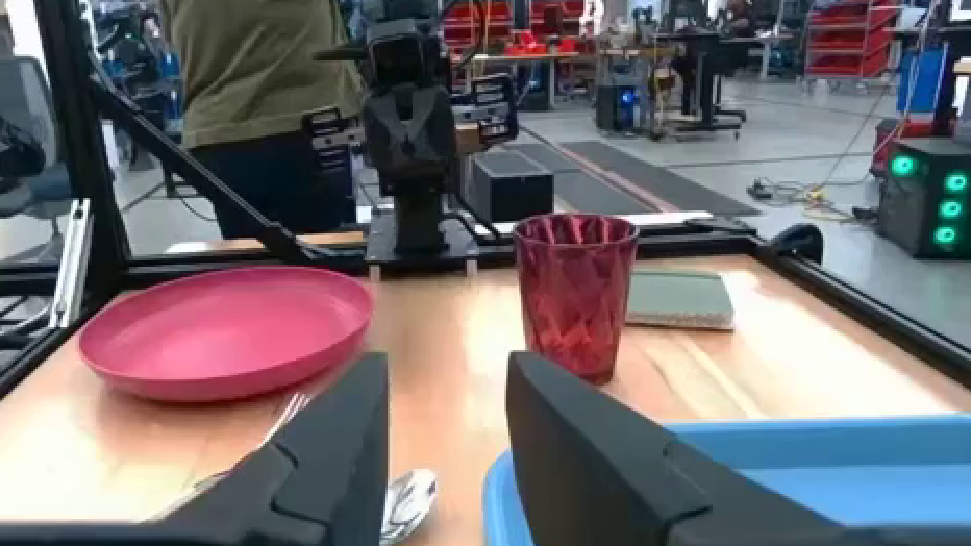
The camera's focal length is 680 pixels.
How far does the hand have to reach forward to get level with the spoon at (411, 490)?
A. 0.063 m
B. 0.113 m
C. 0.035 m
D. 0.203 m
D
Is the gap between the fingertips and the tray at (953, 469) smaller than 0.9 m?
A. Yes
B. No
A
How far away from the fingertips is the cup?
A. 1.332 m
B. 0.722 m
C. 0.391 m
C
Gripper needs to face the spoon at (411, 490). What's the shift across and up/down?
A. left 0.001 m, then down 0.187 m
B. left 0.001 m, then up 0.187 m
A
